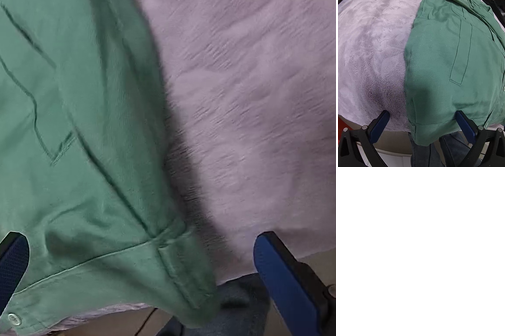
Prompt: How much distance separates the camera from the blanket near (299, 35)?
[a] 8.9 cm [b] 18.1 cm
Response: a

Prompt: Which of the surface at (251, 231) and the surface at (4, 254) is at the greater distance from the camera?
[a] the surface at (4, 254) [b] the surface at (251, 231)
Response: b

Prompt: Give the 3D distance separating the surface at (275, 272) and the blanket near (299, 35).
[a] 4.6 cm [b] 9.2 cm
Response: b

